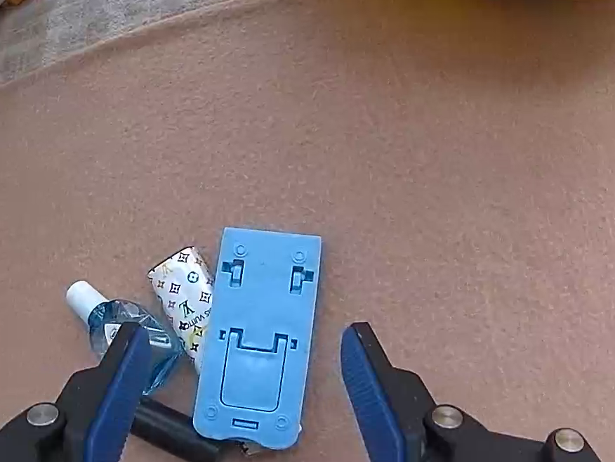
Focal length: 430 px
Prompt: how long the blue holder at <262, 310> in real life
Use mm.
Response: about 75 millimetres

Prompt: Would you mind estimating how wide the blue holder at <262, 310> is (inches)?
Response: about 1.4 inches

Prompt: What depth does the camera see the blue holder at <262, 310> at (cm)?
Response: about 15.0 centimetres

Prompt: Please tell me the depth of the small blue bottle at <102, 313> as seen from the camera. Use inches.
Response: about 6.5 inches

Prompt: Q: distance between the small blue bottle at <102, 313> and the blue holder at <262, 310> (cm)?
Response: about 6.5 centimetres

